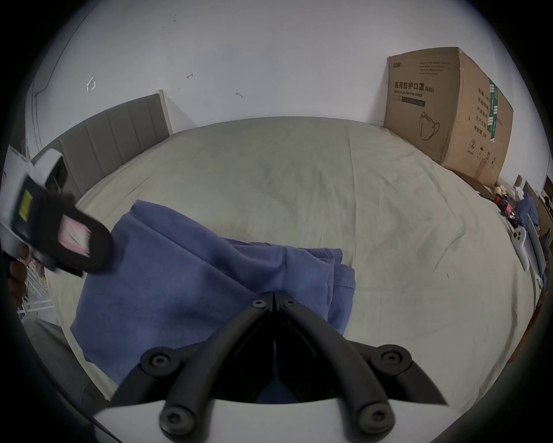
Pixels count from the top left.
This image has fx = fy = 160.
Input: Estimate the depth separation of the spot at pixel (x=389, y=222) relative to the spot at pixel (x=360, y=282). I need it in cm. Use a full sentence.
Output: Behind the spot at pixel (x=360, y=282), at a greater camera distance, sits the spot at pixel (x=389, y=222), by 5.1 centimeters.
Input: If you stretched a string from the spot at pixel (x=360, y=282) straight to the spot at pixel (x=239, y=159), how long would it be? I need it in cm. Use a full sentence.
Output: distance from the spot at pixel (x=360, y=282) to the spot at pixel (x=239, y=159) is roughly 33.8 centimeters
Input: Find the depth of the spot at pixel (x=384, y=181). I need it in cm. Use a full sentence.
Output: From where the picture was taken, the spot at pixel (x=384, y=181) is about 26.2 centimeters away.
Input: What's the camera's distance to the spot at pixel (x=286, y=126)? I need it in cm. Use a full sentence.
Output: From where the picture was taken, the spot at pixel (x=286, y=126) is about 60.5 centimeters away.
